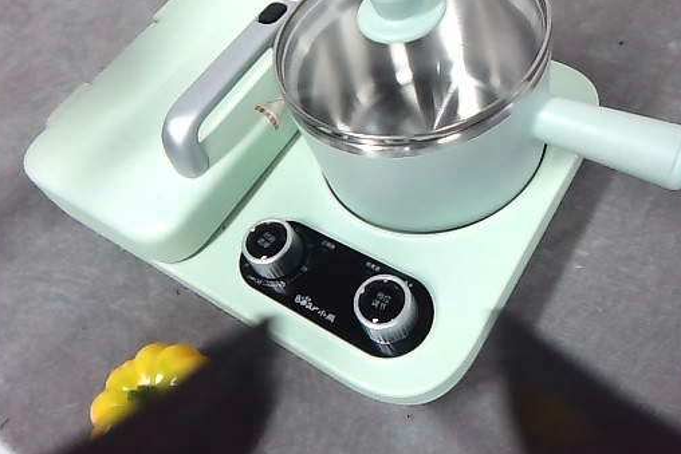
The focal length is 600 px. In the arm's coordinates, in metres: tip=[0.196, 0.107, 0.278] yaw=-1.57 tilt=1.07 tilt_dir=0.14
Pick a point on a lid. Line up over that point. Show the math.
Lid: pixel (412, 48)
Going straight down, the gripper lands: below the picture
Offset right in the picture ≈ -0.008 m
Offset up in the picture ≈ 0.209 m
Picture right, in the arm's axes = (cos(yaw), sin(yaw)) = (cos(-1.57), sin(-1.57)) = (0.001, -1.000)
Picture up, in the arm's axes = (-sin(yaw), cos(yaw)) = (1.000, 0.001)
Move = offset right × picture right + offset up × picture up = -0.008 × (0.001, -1.000) + 0.209 × (1.000, 0.001) = (0.209, 0.008) m
Goal = tip + move = (0.196, 0.107) + (0.209, 0.008) = (0.405, 0.115) m
Distance to move = √(0.209² + 0.008²) = 0.209 m
Lined up before moving (within 0.02 m)? 0.209 ≥ 0.02, so no
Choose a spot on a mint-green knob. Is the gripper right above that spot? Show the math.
Mint-green knob: pixel (402, 7)
Going straight down, the gripper lands: below the picture
Offset right in the picture ≈ -0.008 m
Offset up in the picture ≈ 0.214 m
Picture right, in the arm's axes = (cos(yaw), sin(yaw)) = (cos(-1.57), sin(-1.57)) = (0.001, -1.000)
Picture up, in the arm's axes = (-sin(yaw), cos(yaw)) = (1.000, 0.001)
Move = offset right × picture right + offset up × picture up = -0.008 × (0.001, -1.000) + 0.214 × (1.000, 0.001) = (0.214, 0.008) m
Goal = tip + move = (0.196, 0.107) + (0.214, 0.008) = (0.410, 0.115) m
Distance to move = √(0.214² + 0.008²) = 0.214 m
Lined up (within 0.02 m)? 0.214 ≥ 0.02, so no
